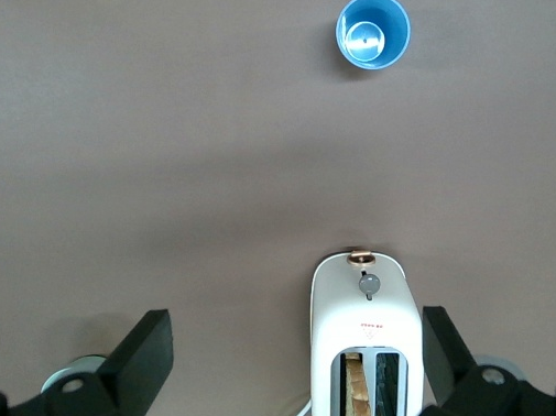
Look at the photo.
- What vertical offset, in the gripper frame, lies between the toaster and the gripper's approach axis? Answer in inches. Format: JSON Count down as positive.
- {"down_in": 9.0}
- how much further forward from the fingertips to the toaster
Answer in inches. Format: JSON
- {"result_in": 12.0}
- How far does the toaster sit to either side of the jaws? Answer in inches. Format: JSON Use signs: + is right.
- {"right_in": 2.5}
